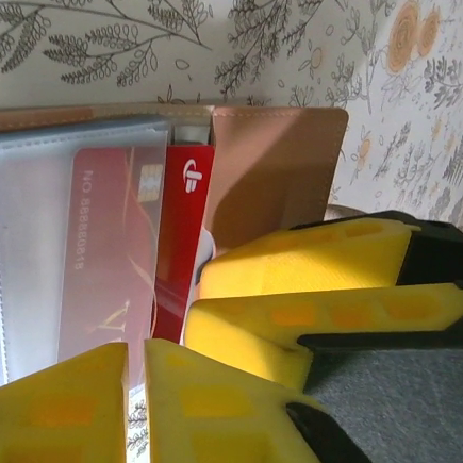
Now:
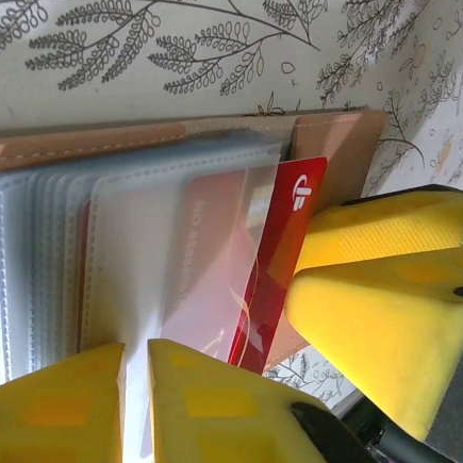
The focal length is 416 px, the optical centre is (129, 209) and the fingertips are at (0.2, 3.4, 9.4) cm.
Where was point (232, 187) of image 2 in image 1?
[119, 161]
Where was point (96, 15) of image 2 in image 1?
out of view
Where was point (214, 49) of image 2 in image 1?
[105, 47]
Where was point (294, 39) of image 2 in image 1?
[184, 40]
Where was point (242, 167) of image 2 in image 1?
[128, 145]
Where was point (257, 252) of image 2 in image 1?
[157, 230]
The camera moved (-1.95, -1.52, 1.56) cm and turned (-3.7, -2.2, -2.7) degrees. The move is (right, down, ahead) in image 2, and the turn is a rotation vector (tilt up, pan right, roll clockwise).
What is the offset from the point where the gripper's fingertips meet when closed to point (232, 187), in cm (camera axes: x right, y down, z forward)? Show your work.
Match in image 1: (119, 161)
Lens distortion: small
Without the rotation = (119, 161) rotated by (3.7, 2.2, 2.7) degrees = (138, 134)
Parallax in x = 138 - 232 = -94 px
Pixels from centre = 138 - 129 = 9 px
Depth = (focal length × move right - pixels from centre × move ahead) / parallax = (416 × (-1.95) - 9 × 1.56) / (-94) = (-811.2 - 14.04) / (-94) = -825.24 / (-94) = 8.8 cm
Right of the camera = (x - centre x) × depth / focal length = (232 - 129) × 8.8 / 416 = 2.2 cm
Down from the camera = (y - centre y) × depth / focal length = (187 - 209) × 8.8 / 416 = -0.5 cm
Offset = (right, down, depth) - fingertips = (2.2, -0.5, 8.8) - (0.2, 3.4, 9.4) = (2.0, -3.9, -0.6) cm
Between the fingers? no
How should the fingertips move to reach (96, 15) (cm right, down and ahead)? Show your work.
Match in image 1: out of view, so can't triangulate
Estimated depth ≈ 7.5 cm
Right of the camera = (x - centre x) × depth / focal length = (96 - 129) × 7.5 / 416 = -0.6 cm
Down from the camera = (y - centre y) × depth / focal length = (15 - 209) × 7.5 / 416 = -3.5 cm
Offset = (right, down, depth) - fingertips = (-0.6, -3.5, 7.5) - (0.2, 3.4, 9.4) = (-0.8, -6.9, -1.9) cm
Between the fingers? no
